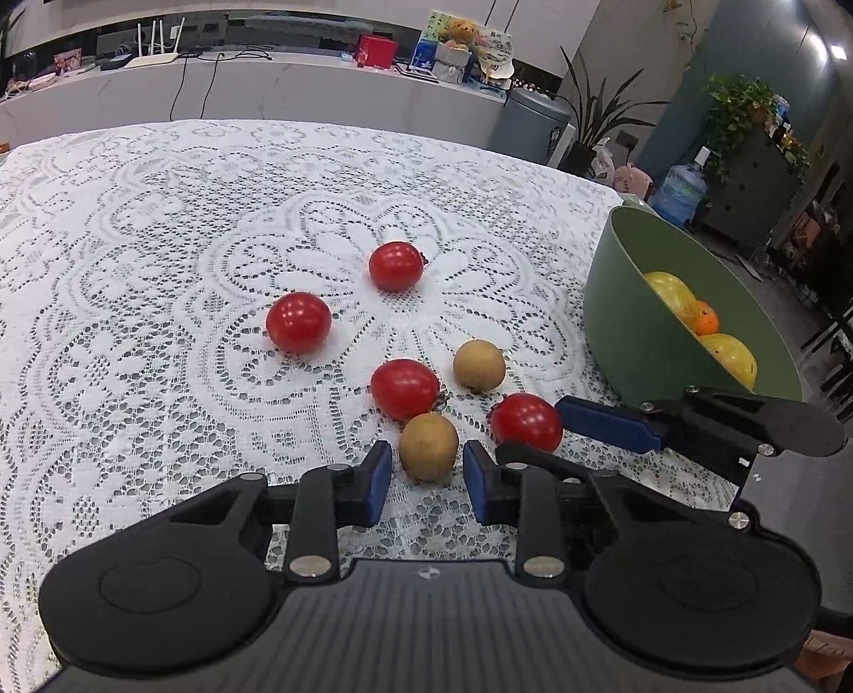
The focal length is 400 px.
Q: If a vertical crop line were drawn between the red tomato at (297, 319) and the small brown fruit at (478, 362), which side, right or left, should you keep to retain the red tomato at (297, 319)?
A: Left.
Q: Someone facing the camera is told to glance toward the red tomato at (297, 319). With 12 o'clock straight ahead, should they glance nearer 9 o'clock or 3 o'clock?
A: 3 o'clock.
